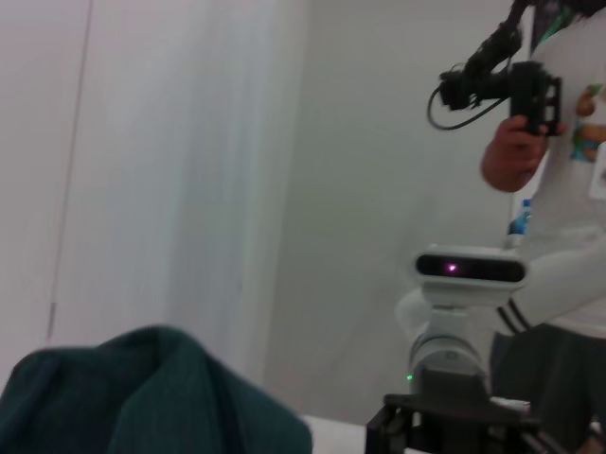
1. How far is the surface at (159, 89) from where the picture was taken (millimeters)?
Maybe 871 millimeters.
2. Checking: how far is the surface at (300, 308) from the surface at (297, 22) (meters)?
That's roughly 0.801 meters.
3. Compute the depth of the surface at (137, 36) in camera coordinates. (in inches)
About 31.2 inches from the camera.
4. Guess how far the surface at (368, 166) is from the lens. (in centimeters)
Estimated at 167.9 centimeters.
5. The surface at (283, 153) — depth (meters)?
That's 1.594 meters.
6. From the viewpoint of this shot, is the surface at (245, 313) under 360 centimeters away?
yes
